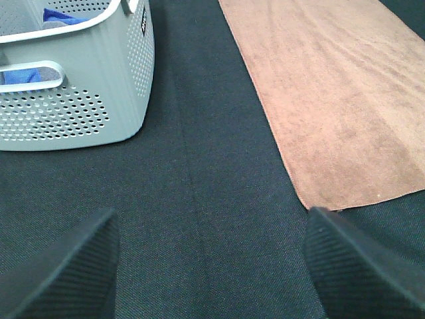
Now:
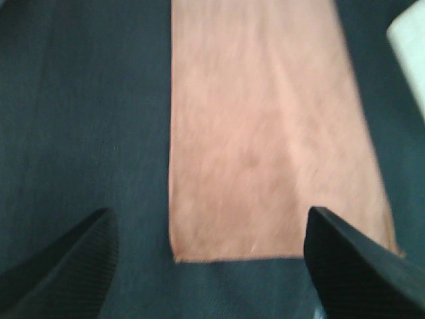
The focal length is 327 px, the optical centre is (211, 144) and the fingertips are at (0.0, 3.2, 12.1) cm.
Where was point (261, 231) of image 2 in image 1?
[380, 180]
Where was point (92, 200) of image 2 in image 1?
[238, 191]
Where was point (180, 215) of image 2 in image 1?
[302, 186]
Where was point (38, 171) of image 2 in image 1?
[199, 181]
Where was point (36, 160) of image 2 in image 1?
[195, 176]
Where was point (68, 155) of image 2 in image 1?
[212, 169]
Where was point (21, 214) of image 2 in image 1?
[198, 207]
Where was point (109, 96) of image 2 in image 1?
[225, 129]
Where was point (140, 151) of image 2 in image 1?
[257, 154]
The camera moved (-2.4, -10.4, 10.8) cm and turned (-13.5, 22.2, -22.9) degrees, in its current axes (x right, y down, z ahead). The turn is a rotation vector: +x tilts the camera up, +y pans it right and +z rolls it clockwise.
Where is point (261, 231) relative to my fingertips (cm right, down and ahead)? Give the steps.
Match in image 1: (380, 180)
Lens distortion: small
Without the rotation = (380, 180) rotated by (13.5, -22.2, 22.9) degrees = (233, 136)
Shift in y = 136 - 231 = -95 px
Pixels from centre = 136 - 144 = -8 px
Depth = (focal length * move down - pixels from centre * move ahead) / shift = (327 * (-10.4) - (-8) * 10.8) / (-95) = (-3400.8 - (-86.4)) / (-95) = -3314.4 / (-95) = 34.9 cm
Right of the camera = (x - centre x) * depth / focal length = (261 - 211) * 34.9 / 327 = 5.3 cm
Down from the camera = (y - centre y) * depth / focal length = (231 - 144) * 34.9 / 327 = 9.3 cm
Offset = (right, down, depth) - fingertips = (5.3, 9.3, 34.9) - (0.0, 3.2, 12.1) = (5.3, 6.1, 22.8) cm
Between the fingers? no
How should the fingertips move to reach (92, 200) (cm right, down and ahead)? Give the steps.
Match in image 1: (238, 191)
Lens distortion: small
Without the rotation = (238, 191) rotated by (13.5, -22.2, 22.9) degrees = (105, 96)
Shift in y = 96 - 200 = -104 px
Pixels from centre = 96 - 144 = -48 px
Depth = (focal length * move down - pixels from centre * move ahead) / shift = (327 * (-10.4) - (-48) * 10.8) / (-104) = (-3400.8 - (-518.4)) / (-104) = -2882.4 / (-104) = 27.7 cm
Right of the camera = (x - centre x) * depth / focal length = (92 - 211) * 27.7 / 327 = -10.1 cm
Down from the camera = (y - centre y) * depth / focal length = (200 - 144) * 27.7 / 327 = 4.7 cm
Offset = (right, down, depth) - fingertips = (-10.1, 4.7, 27.7) - (0.0, 3.2, 12.1) = (-10.1, 1.5, 15.6) cm
Between the fingers? no
